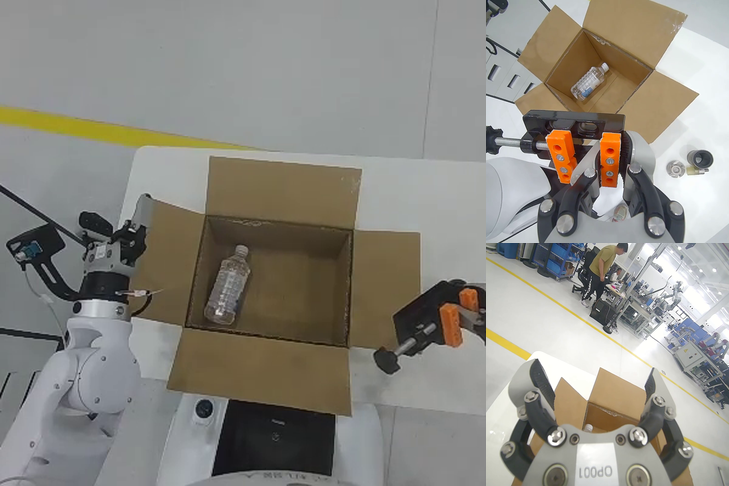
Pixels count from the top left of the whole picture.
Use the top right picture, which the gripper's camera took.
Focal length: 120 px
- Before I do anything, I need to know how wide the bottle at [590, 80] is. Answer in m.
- 0.073m
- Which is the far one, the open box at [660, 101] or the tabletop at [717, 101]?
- the tabletop
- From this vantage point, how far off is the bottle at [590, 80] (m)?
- 0.501m
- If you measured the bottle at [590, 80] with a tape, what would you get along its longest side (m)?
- 0.193m
